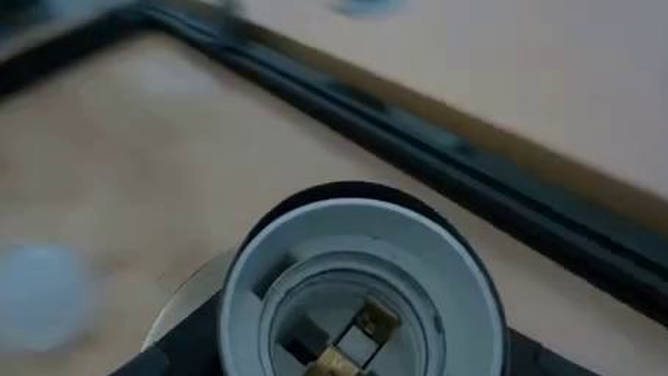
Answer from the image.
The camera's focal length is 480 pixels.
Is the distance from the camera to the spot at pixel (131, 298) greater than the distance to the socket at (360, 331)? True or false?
true

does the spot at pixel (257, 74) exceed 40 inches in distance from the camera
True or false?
false

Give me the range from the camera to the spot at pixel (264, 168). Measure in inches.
14.1 inches

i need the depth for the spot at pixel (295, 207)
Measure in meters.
0.076 meters

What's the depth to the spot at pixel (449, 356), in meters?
0.069 meters

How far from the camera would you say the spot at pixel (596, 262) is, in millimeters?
246 millimeters

